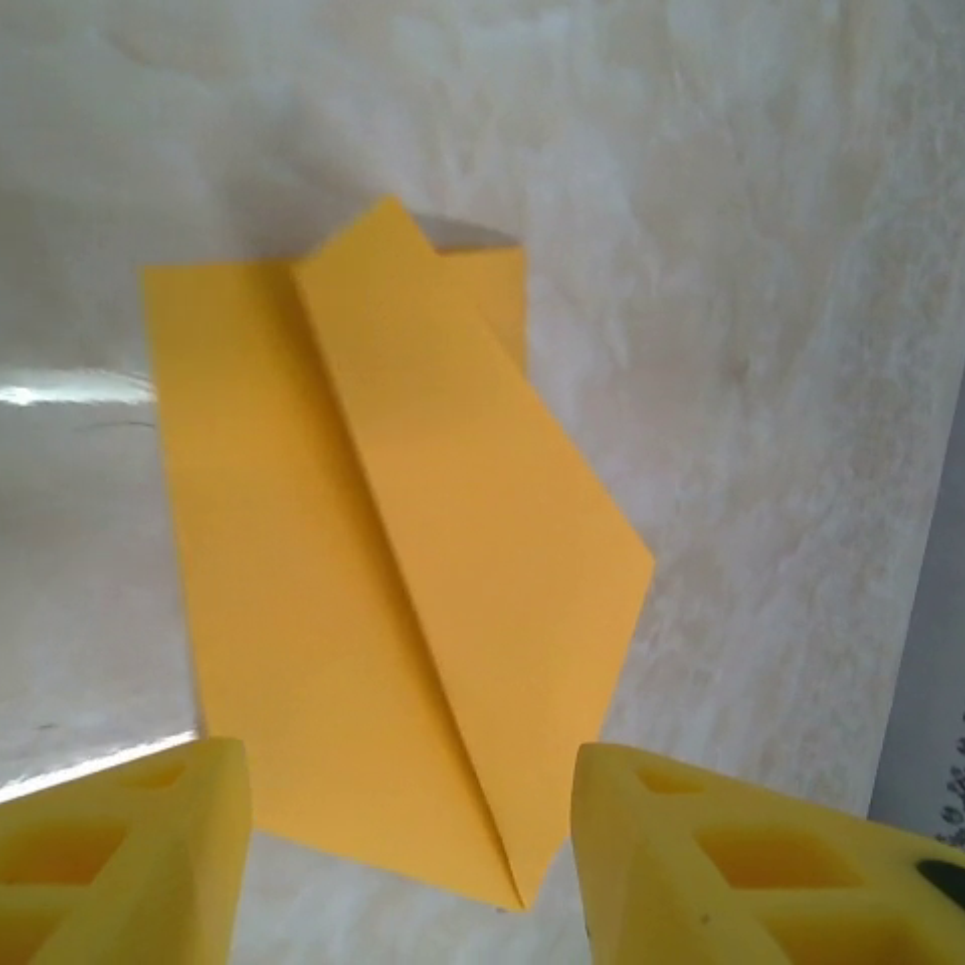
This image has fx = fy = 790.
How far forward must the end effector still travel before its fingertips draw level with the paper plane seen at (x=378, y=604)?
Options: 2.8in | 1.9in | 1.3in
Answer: 2.8in
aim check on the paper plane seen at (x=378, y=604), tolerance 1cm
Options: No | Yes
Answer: No
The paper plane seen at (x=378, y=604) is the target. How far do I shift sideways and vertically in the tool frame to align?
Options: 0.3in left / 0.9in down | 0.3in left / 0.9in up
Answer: 0.3in left / 0.9in down
